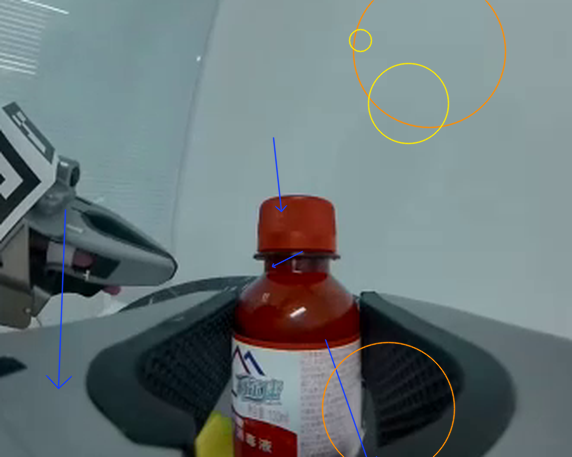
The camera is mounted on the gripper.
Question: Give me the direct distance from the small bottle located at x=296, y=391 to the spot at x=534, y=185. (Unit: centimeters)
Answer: approx. 77.9cm

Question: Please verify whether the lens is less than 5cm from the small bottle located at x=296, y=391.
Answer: no

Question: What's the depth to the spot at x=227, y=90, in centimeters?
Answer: approx. 118.2cm

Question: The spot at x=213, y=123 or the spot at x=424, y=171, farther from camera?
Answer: the spot at x=213, y=123

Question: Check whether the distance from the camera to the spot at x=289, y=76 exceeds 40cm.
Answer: yes

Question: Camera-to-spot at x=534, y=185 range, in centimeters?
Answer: approx. 51.0cm

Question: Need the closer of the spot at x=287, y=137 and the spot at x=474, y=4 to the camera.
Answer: the spot at x=474, y=4

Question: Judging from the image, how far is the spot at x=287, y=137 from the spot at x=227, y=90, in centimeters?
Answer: approx. 47.9cm

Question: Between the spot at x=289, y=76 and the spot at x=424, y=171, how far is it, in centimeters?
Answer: approx. 68.5cm

